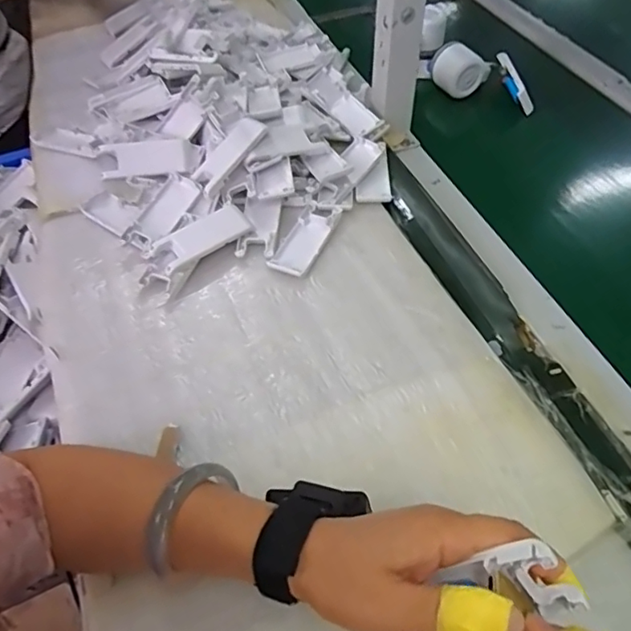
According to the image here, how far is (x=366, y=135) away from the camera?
0.628 metres

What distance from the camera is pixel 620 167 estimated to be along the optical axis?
714mm

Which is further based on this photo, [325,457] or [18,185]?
[18,185]

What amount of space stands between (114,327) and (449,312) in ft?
1.001

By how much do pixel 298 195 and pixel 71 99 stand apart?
0.387 meters

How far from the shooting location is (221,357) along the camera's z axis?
1.528 feet

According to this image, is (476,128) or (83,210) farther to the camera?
(476,128)

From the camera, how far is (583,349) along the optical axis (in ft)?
1.543

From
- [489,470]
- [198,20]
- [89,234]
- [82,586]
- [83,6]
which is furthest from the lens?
[83,6]

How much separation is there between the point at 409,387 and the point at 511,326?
121 mm

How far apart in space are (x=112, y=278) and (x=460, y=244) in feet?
1.147

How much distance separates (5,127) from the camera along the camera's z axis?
2.916 ft

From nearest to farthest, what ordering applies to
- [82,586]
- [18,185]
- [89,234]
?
1. [82,586]
2. [89,234]
3. [18,185]

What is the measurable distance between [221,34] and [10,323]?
0.465 m

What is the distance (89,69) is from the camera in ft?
2.572

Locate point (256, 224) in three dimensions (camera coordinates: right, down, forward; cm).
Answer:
(-6.2, -9.6, 56.2)

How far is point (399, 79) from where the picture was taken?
2.042ft

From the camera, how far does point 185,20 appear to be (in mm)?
731

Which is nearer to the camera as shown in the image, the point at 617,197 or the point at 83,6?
the point at 617,197

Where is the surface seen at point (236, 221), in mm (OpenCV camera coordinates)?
(-81, -96, 547)

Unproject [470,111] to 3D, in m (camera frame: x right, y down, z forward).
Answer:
(0.218, -0.287, 0.754)

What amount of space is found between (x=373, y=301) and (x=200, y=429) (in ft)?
0.638

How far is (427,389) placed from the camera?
0.437 m
